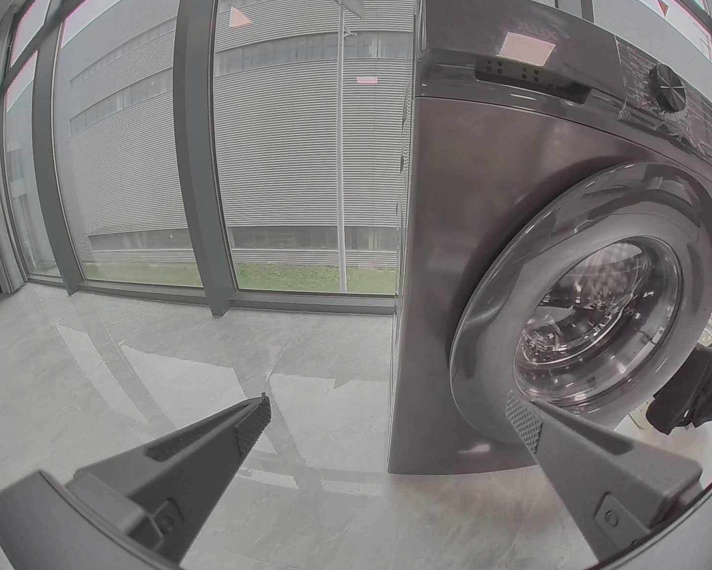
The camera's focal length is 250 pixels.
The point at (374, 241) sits one hundred four centimetres from the camera.
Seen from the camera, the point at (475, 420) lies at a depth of thirty-three centimetres.
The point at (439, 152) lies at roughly twenty centimetres from the camera.
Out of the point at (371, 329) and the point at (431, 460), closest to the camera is the point at (431, 460).
